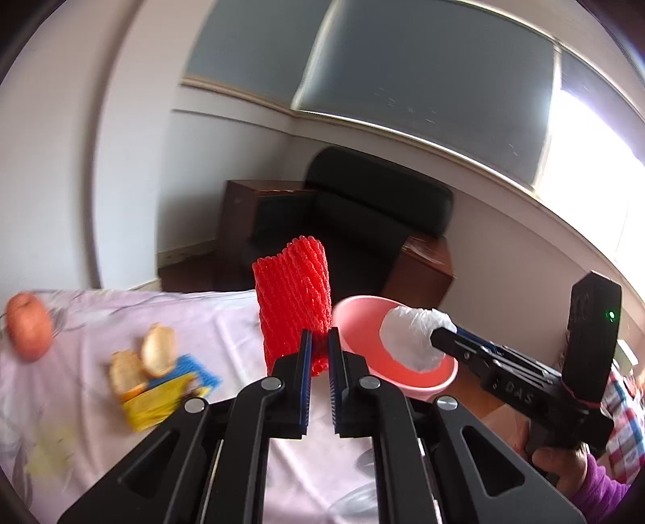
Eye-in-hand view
Query: Tell me the distance from the viewpoint to the white bag at 413,337. A rough figure will do. Write numbers in words.
Result: nineteen centimetres
Query: Let me check the distance from the white bag at 413,337 to the yellow wrapper at 155,401. A rough figure will do. Write numbers in words.
Result: twenty-four centimetres
Query: Pixel 317,391 — depth? A rough figure will do. Write numbers in words.
Result: twenty-eight centimetres
Query: ok so the black armchair at 363,226 and the yellow wrapper at 155,401, which one is further away from the camera in this shot
Result: the black armchair
Query: distance from camera to pixel 331,329? A rough figure will do. Write numbers in words.
Result: twelve centimetres
Query: How do pixel 281,168 and pixel 394,288 compare, which is closer to the camera?
Result: pixel 394,288
